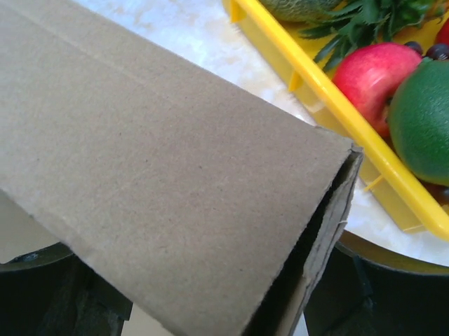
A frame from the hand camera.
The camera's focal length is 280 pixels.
For the brown corrugated cardboard box located at (201,199) to end up at the green fruit located at (418,115), does it shift right or left?
right
In this wrist-camera image, is the green fruit located at (418,115) closer to the camera than the brown corrugated cardboard box located at (201,199) or farther from it?
farther
With respect to the brown corrugated cardboard box located at (201,199), does the green fruit located at (418,115) appear down or up in the frame?
up
